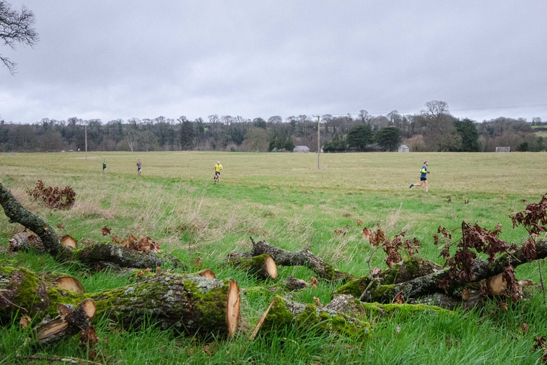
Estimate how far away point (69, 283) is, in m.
3.327
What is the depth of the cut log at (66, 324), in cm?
231.6
